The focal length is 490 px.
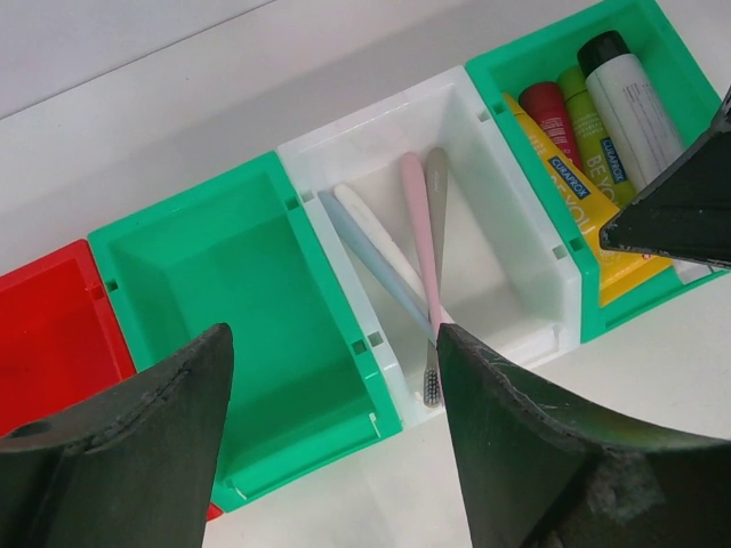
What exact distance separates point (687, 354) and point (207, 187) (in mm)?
331

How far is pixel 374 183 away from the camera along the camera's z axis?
35.4 cm

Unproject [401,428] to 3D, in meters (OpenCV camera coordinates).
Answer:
(0.021, 0.092, 0.292)

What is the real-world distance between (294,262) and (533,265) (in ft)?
0.52

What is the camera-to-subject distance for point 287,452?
0.28 m

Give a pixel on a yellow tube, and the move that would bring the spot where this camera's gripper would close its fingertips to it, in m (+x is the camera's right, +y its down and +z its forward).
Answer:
[572,190], offset (0.132, -0.068, 0.150)

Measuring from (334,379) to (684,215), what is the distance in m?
0.22

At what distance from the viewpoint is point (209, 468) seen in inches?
4.63

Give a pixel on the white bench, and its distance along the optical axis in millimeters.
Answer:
(26, 103), 370 millimeters

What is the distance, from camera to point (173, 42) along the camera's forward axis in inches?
14.91

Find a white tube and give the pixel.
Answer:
[636,103]

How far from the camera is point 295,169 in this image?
0.28 m

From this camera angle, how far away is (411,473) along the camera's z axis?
1.071 ft

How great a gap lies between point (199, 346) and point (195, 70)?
0.33 metres

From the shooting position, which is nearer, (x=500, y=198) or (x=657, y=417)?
(x=500, y=198)

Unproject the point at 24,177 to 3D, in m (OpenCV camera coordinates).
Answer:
(-0.262, -0.074, 0.361)

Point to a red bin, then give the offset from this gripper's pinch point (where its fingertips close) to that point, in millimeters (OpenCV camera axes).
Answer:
(14,343), offset (-238, 30, 181)

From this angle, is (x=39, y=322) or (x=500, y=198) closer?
(x=500, y=198)

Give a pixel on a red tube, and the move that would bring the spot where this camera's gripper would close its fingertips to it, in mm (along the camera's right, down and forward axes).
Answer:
(545, 109), offset (130, -129, 187)

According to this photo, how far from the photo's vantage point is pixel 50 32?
35.6cm

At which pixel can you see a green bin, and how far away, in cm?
[231,285], 34.5 cm

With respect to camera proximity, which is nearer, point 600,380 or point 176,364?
point 176,364

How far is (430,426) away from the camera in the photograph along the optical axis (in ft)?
1.09
